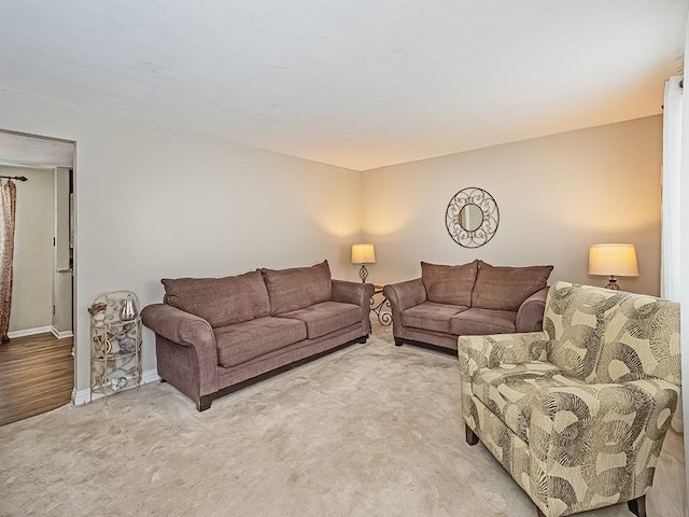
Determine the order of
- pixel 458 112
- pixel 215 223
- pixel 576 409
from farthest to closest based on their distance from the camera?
pixel 215 223, pixel 458 112, pixel 576 409

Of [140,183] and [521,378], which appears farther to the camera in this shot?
[140,183]

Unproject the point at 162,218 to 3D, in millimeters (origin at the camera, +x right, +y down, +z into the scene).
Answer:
(-1736, -384, 3346)

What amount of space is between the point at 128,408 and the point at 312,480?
5.63ft

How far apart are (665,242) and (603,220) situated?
55.9 inches

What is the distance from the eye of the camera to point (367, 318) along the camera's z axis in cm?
426

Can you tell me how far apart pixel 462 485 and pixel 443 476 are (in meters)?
0.11

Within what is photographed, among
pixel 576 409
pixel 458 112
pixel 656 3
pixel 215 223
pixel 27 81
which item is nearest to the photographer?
pixel 576 409

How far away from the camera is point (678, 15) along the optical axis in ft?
5.98

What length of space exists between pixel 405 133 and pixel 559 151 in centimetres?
175

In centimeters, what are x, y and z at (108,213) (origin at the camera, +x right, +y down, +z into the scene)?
(-201, -38, 299)

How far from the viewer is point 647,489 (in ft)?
5.04

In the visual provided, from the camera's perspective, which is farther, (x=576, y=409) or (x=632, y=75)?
(x=632, y=75)

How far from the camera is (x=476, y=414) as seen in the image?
6.61 ft

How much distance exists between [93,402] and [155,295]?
0.97 meters

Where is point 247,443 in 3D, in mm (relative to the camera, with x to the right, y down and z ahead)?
(-612, 1160, 2211)

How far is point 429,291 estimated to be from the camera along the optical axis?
175 inches

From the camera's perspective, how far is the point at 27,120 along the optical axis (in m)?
2.61

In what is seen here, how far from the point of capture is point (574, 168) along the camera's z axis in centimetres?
382

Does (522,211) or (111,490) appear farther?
(522,211)

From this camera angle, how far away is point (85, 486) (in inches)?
72.3

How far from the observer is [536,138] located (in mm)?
4051

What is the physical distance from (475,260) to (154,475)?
12.7 ft
